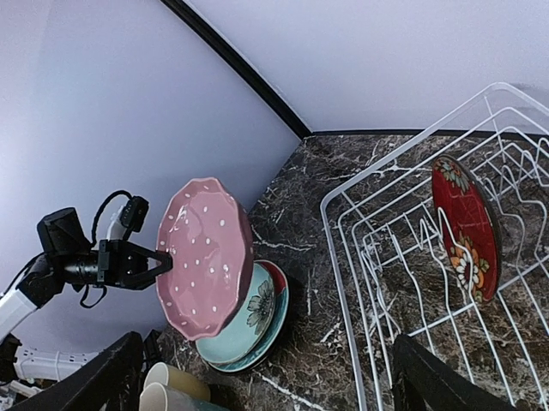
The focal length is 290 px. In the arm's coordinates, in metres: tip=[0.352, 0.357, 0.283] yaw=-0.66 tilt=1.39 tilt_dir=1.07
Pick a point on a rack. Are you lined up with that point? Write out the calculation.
Rack: at (397, 282)
Where the gripper would land if lowered straight down: (437, 406)
Error right in the picture ≈ -0.005 m
Error up in the picture ≈ 0.175 m
Picture right, in the arm's axes = (cos(yaw), sin(yaw)) = (cos(-0.66), sin(-0.66)) = (0.790, -0.613)
Picture up, in the arm's axes = (-sin(yaw), cos(yaw)) = (0.613, 0.790)
Move = error right × picture right + error up × picture up = -0.005 × (0.790, -0.613) + 0.175 × (0.613, 0.790) = (0.103, 0.141) m
Target = tip + move = (0.352, 0.357) + (0.103, 0.141) = (0.455, 0.498) m
Distance to move = √(0.103² + 0.141²) = 0.175 m
Lined up (within 0.02 m)? 0.175 ≥ 0.02, so no
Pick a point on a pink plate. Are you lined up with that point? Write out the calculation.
Pink plate: at (204, 231)
Where the gripper would land if lowered straight down: (437, 406)
Error right in the picture ≈ -0.154 m
Error up in the picture ≈ 0.211 m
Picture right, in the arm's axes = (cos(yaw), sin(yaw)) = (cos(-0.66), sin(-0.66)) = (0.790, -0.613)
Picture up, in the arm's axes = (-sin(yaw), cos(yaw)) = (0.613, 0.790)
Move = error right × picture right + error up × picture up = -0.154 × (0.790, -0.613) + 0.211 × (0.613, 0.790) = (0.008, 0.261) m
Target = tip + move = (0.352, 0.357) + (0.008, 0.261) = (0.360, 0.618) m
Distance to move = √(0.008² + 0.261²) = 0.261 m
Lined up (within 0.02 m)? 0.261 ≥ 0.02, so no
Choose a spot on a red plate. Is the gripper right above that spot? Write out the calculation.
Red plate: at (458, 193)
Where the gripper would land if lowered straight down: (437, 406)
Error right in the picture ≈ 0.109 m
Error up in the picture ≈ 0.154 m
Picture right, in the arm's axes = (cos(yaw), sin(yaw)) = (cos(-0.66), sin(-0.66)) = (0.790, -0.613)
Picture up, in the arm's axes = (-sin(yaw), cos(yaw)) = (0.613, 0.790)
Move = error right × picture right + error up × picture up = 0.109 × (0.790, -0.613) + 0.154 × (0.613, 0.790) = (0.181, 0.055) m
Target = tip + move = (0.352, 0.357) + (0.181, 0.055) = (0.533, 0.412) m
Distance to move = √(0.181² + 0.055²) = 0.189 m
Lined up (within 0.02 m)? 0.189 ≥ 0.02, so no
